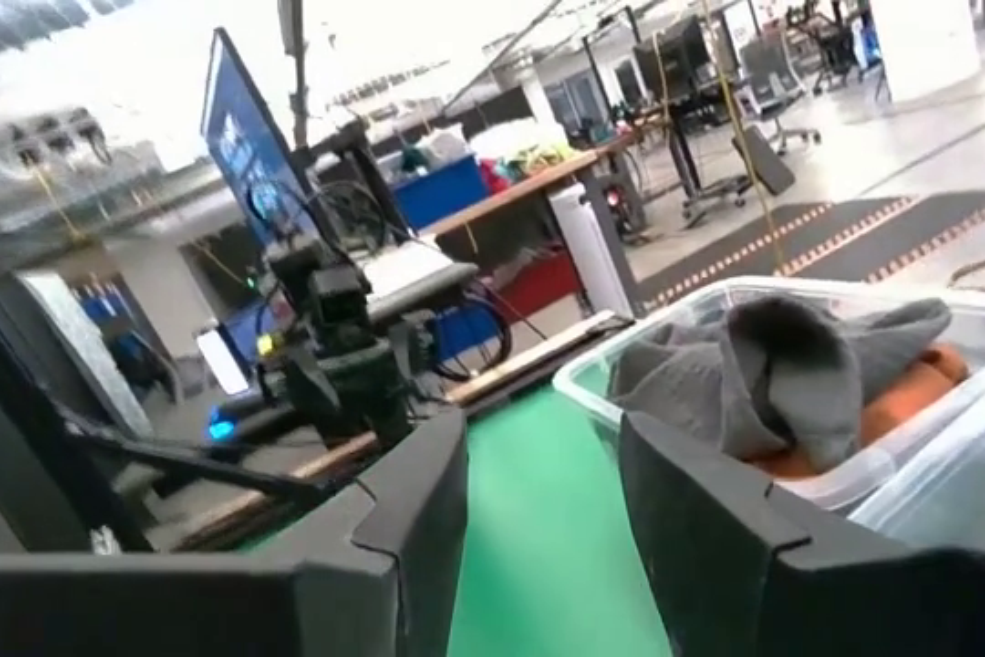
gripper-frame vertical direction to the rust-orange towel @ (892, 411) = down
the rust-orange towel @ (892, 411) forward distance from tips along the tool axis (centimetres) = 14
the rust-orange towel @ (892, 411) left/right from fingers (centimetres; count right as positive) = 18
